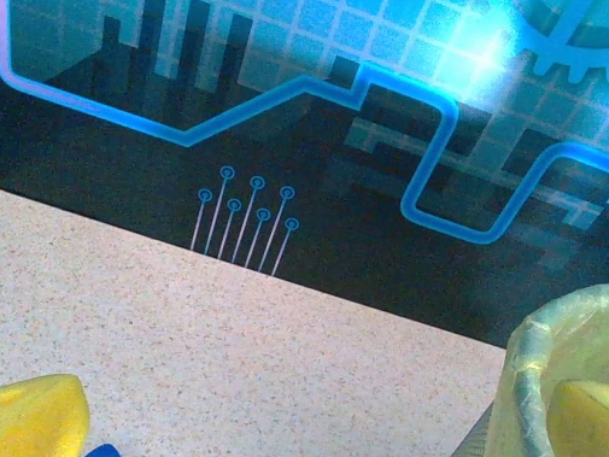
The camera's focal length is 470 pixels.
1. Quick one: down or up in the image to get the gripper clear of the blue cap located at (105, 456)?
Up
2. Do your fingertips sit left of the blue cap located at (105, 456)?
No
